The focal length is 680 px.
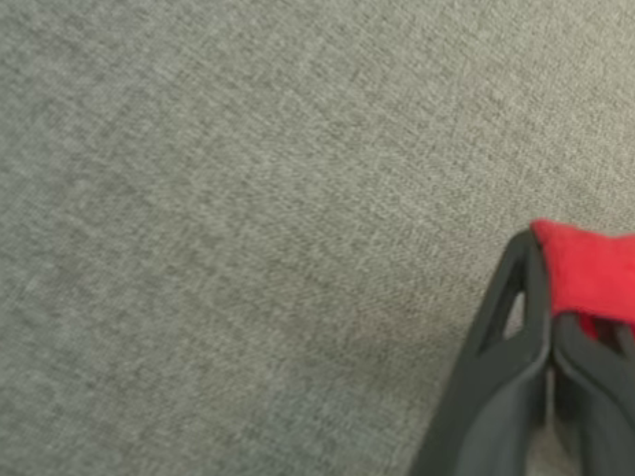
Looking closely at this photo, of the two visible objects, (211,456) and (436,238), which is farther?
(436,238)

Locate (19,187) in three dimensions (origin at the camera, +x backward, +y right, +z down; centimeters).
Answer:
(-12.0, -4.4, -0.8)

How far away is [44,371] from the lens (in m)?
0.115

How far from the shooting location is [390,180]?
0.471ft

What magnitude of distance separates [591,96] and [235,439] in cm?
13.0

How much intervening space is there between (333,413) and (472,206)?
0.055 metres

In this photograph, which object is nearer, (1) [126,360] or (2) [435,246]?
(1) [126,360]

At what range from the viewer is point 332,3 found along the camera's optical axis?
6.01 inches

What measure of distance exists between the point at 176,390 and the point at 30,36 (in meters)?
0.063

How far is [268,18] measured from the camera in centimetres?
14.5

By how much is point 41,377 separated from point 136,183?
0.033 m

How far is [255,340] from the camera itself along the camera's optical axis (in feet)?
0.410

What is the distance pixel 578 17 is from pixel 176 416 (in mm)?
154

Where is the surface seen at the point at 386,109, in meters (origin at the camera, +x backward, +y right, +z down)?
(-0.149, 0.015, -0.028)

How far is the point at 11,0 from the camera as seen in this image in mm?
128

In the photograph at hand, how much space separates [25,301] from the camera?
0.381 ft

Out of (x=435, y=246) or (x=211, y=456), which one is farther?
(x=435, y=246)

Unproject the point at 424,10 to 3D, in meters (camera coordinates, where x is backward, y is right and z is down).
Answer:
(-0.163, 0.025, -0.056)

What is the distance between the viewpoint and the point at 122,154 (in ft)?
0.415

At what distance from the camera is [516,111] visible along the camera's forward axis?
16.4 cm

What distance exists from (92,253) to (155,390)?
24mm
